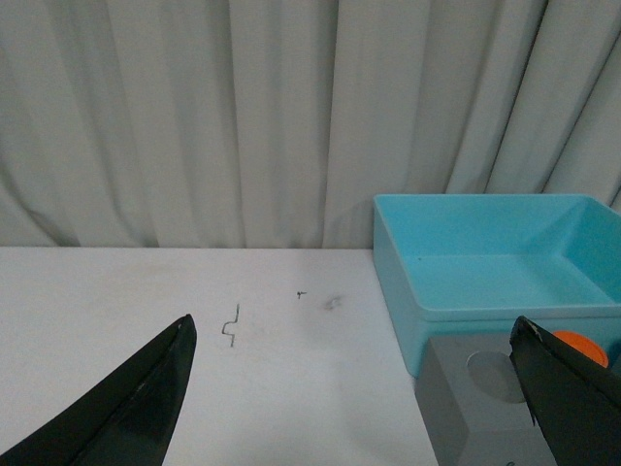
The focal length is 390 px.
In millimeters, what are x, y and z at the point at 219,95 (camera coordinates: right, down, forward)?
(-109, -172, 465)

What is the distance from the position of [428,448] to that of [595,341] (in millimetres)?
194

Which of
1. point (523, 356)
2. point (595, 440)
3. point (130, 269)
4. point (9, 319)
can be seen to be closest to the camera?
point (595, 440)

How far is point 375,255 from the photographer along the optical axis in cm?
55.3

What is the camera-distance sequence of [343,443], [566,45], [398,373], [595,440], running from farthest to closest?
[566,45]
[398,373]
[343,443]
[595,440]

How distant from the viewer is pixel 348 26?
16.07 inches

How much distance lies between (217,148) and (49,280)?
0.298 meters

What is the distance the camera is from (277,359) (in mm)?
418

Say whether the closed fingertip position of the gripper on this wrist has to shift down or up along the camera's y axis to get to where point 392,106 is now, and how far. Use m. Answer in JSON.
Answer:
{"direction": "up", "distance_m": 0.181}

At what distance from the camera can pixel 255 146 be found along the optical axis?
0.492 meters

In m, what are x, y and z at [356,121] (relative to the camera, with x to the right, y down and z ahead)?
(0.056, -0.142, 0.473)

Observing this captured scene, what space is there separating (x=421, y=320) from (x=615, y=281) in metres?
0.334

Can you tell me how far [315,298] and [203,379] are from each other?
0.173 metres

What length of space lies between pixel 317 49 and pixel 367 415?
0.388 metres

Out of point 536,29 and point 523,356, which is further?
point 536,29

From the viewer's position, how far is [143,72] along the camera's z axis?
0.434 metres

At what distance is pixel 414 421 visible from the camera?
35.8cm

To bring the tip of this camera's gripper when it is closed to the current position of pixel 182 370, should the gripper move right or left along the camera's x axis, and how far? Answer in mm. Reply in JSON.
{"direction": "left", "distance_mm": 39}

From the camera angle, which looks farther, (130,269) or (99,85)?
(130,269)

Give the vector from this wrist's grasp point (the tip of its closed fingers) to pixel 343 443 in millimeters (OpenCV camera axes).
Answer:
(21, 159, 238)

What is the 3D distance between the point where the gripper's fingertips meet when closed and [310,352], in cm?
34.1

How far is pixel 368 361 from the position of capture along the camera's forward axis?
1.367 ft

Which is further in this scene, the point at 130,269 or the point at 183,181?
the point at 130,269

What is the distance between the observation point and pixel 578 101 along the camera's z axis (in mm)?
479

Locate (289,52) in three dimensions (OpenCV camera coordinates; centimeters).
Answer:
(-2.3, -20.7, 43.1)

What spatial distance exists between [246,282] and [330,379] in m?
0.190

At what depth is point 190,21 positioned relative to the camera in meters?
0.415
